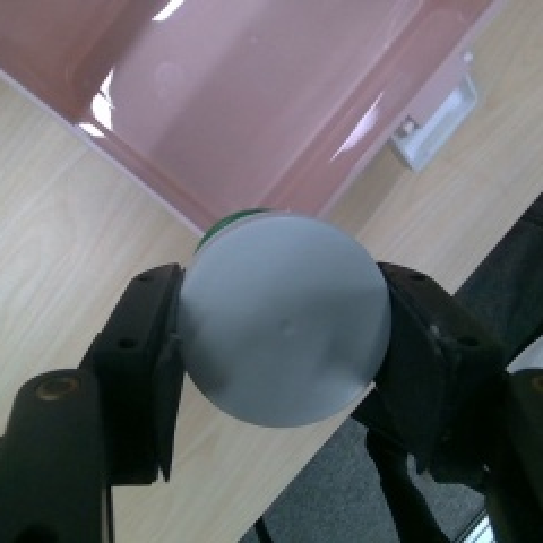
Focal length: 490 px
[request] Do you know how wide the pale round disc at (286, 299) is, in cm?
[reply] 3.8 cm
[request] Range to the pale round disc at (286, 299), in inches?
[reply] 3.4 in
